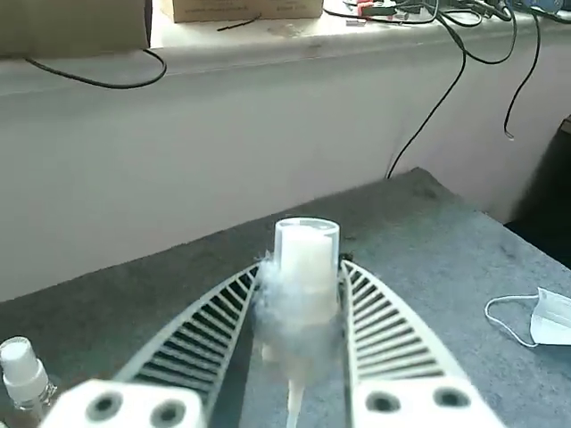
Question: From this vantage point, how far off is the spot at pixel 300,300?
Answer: 4.8 in

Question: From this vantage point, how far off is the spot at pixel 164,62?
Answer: 13.3 in

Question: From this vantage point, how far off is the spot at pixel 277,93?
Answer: 19.0 in

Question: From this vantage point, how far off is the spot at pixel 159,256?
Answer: 20.2 in

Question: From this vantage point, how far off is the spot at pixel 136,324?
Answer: 17.1 in

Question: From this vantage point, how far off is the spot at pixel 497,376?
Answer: 16.9 in

